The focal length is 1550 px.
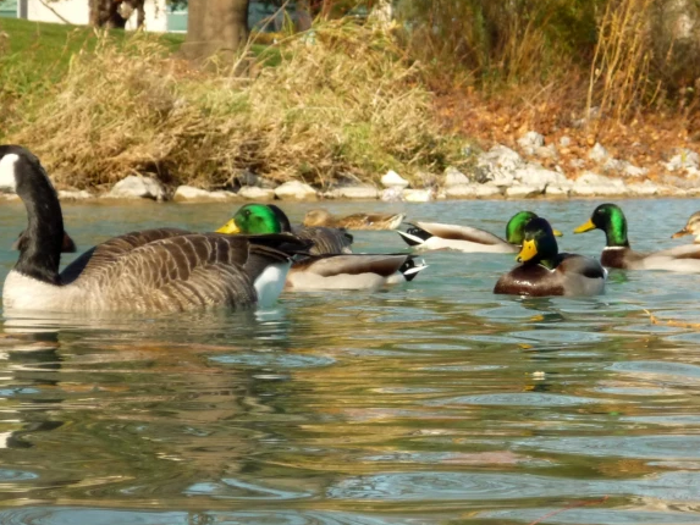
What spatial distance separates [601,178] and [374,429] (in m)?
19.6

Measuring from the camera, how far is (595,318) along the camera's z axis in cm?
920

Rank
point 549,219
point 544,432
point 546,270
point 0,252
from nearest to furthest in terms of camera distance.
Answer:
point 544,432 → point 546,270 → point 0,252 → point 549,219

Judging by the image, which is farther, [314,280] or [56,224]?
[314,280]

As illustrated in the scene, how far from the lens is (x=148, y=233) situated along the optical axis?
9615mm

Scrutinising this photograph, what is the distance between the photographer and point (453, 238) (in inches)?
544

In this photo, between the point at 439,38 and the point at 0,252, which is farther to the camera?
the point at 439,38

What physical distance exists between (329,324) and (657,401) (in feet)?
11.1

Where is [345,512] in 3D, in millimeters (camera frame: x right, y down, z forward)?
(-12, 619, 3821)

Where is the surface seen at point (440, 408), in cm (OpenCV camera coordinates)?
(33, 53, 563)

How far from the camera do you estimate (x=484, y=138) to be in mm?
25868

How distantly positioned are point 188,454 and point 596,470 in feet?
3.96

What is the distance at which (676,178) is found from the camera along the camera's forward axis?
25.3 m

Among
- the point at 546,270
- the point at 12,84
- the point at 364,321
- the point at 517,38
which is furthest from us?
the point at 517,38

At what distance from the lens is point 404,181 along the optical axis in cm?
2254

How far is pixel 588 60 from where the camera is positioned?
92.9ft

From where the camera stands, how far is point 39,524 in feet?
12.1

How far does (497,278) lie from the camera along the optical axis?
11.9m

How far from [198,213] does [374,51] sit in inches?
311

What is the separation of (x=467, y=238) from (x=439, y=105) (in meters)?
13.2

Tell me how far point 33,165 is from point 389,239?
6889mm

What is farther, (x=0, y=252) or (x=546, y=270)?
(x=0, y=252)

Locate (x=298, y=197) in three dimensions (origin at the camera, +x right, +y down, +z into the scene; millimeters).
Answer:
(-725, -924, 21863)
